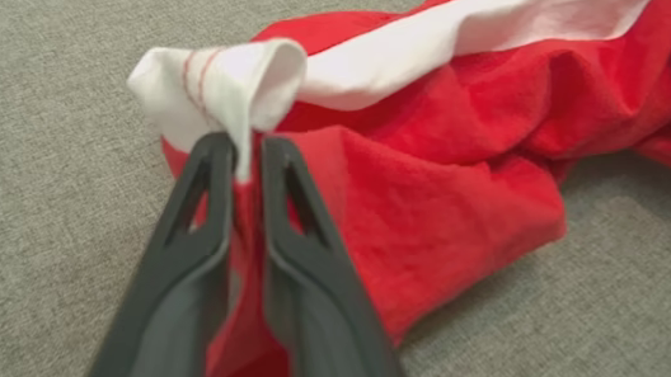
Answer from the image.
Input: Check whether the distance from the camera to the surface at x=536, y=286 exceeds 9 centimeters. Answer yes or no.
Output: yes
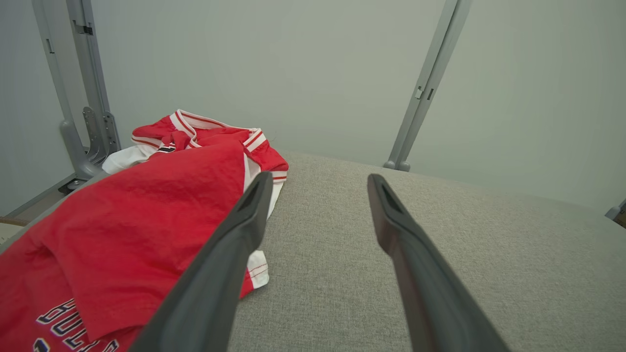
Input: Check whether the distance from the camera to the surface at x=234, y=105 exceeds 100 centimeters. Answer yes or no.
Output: no
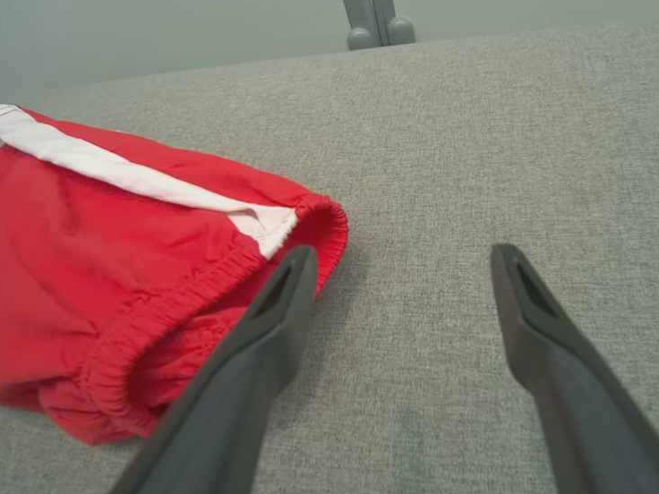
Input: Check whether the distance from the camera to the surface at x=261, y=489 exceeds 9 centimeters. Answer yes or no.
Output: yes
